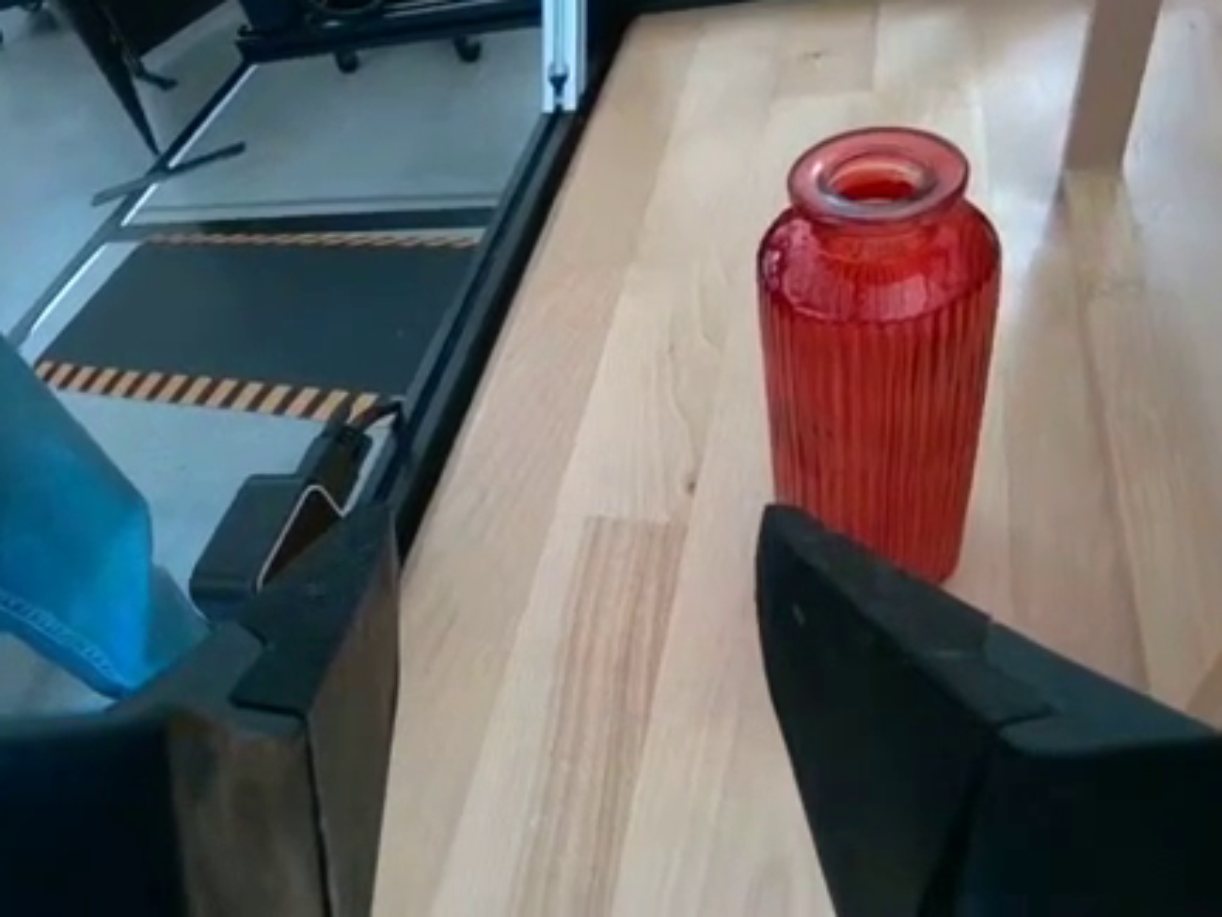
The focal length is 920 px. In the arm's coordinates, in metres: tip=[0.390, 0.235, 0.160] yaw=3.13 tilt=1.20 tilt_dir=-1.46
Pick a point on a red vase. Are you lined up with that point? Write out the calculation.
Red vase: pixel (881, 325)
Going straight down, the gripper lands: below the picture
Error right in the picture ≈ 0.057 m
Error up in the picture ≈ 0.087 m
Picture right, in the arm's axes = (cos(yaw), sin(yaw)) = (cos(3.13), sin(3.13)) = (-1.000, 0.012)
Picture up, in the arm's axes = (-sin(yaw), cos(yaw)) = (-0.012, -1.000)
Move = error right × picture right + error up × picture up = 0.057 × (-1.000, 0.012) + 0.087 × (-0.012, -1.000) = (-0.058, -0.086) m
Goal = tip + move = (0.390, 0.235) + (-0.058, -0.086) = (0.332, 0.149) m
Length of the move = √((-0.058)² + (-0.086)²) = 0.104 m
Lined up (within 0.02 m)? 0.104 ≥ 0.02, so no
